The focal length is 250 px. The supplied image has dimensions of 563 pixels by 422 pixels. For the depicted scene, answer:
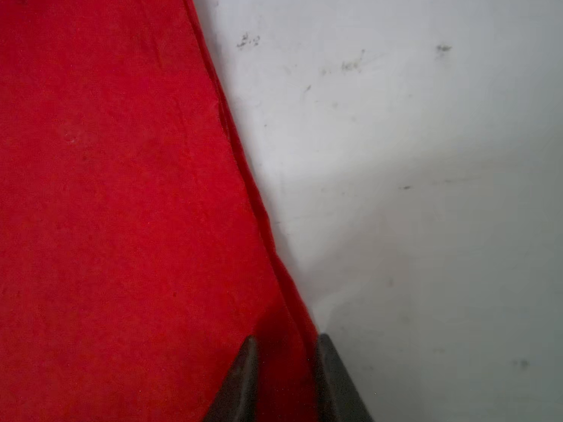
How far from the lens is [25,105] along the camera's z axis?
0.133 metres

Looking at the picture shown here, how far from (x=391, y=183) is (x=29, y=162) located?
0.566 feet

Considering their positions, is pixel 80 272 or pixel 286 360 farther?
pixel 80 272

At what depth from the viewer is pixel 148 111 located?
0.386 ft

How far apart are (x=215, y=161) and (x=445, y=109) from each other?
93mm

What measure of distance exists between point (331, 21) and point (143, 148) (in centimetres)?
9.9

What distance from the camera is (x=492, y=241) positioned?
3.39 inches

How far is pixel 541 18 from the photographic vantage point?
87mm

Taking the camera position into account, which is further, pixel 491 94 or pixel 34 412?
pixel 34 412

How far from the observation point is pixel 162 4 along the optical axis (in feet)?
0.393

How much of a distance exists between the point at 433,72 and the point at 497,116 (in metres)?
0.027

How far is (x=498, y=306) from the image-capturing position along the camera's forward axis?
84 millimetres

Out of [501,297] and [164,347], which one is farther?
[164,347]

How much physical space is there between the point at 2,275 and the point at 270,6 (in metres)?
0.178

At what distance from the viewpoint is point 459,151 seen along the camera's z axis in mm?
91

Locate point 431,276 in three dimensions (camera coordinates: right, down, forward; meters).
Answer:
(0.053, 0.022, 0.091)

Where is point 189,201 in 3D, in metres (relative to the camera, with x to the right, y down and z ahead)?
(-0.039, -0.004, 0.111)

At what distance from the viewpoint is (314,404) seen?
0.093 metres

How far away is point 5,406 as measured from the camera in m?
0.124

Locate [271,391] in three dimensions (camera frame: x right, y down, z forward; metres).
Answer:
(-0.004, 0.062, 0.096)
